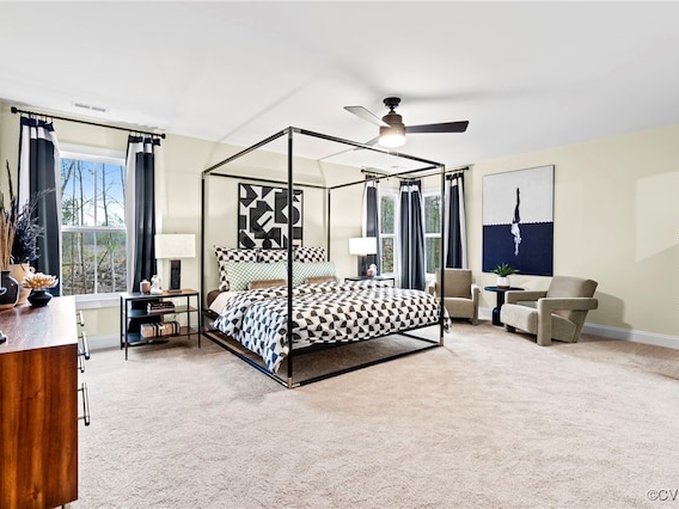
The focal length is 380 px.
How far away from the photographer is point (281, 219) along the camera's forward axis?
585 cm

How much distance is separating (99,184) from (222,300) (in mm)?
2073

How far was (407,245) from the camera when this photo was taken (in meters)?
7.25

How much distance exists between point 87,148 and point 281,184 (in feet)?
8.11

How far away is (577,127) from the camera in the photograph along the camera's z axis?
4.58m

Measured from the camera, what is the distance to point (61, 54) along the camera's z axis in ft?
9.47

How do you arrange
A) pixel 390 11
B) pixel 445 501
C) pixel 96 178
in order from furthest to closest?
pixel 96 178 > pixel 390 11 > pixel 445 501

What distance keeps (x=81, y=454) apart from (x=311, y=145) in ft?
14.2

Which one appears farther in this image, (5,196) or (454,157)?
(454,157)

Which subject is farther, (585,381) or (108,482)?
(585,381)

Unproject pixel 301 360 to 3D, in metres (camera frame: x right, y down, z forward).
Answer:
(-0.40, 1.12, 4.00)

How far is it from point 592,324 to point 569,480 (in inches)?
158

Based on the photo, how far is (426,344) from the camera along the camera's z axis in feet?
15.2

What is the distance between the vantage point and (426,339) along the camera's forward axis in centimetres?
468

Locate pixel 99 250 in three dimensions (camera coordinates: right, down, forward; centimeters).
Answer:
(-290, -5, 457)

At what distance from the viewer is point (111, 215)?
15.1ft

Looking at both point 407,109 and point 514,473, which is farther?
point 407,109

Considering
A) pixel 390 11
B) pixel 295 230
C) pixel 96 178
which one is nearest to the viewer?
pixel 390 11

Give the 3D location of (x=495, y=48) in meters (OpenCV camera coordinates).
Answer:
(1.13, -1.49, 2.74)

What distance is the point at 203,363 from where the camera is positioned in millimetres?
3851

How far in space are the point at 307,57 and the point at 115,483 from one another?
9.78 feet

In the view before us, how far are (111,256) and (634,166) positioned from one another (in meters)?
6.64

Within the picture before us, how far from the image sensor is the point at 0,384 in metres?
1.39
